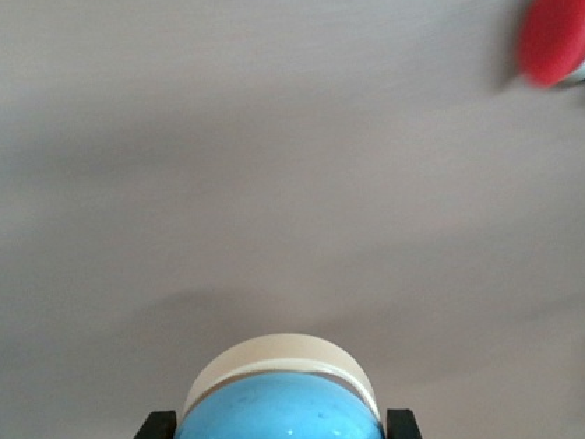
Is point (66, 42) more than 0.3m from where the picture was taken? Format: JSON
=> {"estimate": false}
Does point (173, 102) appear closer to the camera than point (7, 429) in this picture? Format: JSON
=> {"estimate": true}
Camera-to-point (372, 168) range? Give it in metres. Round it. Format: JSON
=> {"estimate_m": 0.21}
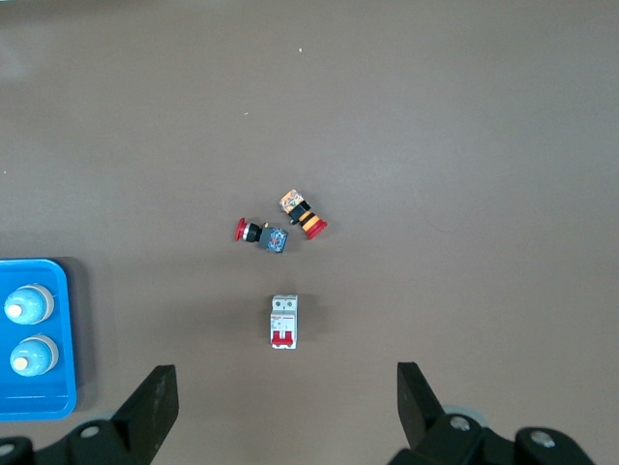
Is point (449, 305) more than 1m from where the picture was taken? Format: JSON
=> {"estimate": false}
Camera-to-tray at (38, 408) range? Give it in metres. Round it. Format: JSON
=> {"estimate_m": 0.61}
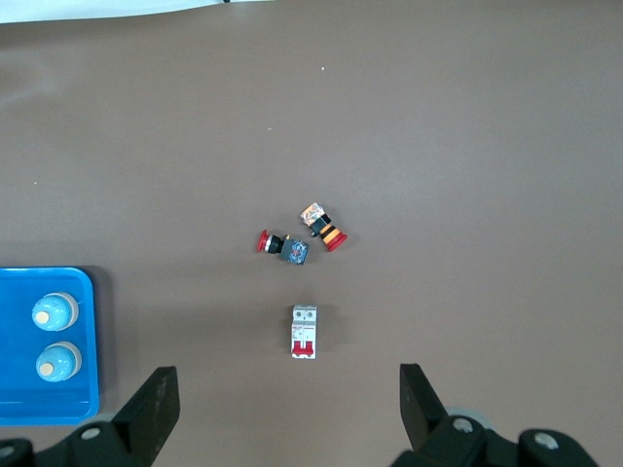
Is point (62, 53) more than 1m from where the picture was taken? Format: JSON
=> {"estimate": false}
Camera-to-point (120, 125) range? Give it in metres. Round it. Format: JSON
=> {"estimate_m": 0.62}
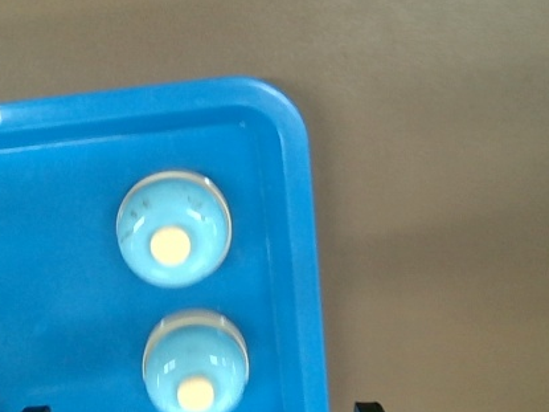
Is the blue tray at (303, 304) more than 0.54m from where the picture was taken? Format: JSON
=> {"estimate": false}
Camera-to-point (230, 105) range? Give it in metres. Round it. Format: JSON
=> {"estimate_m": 0.25}
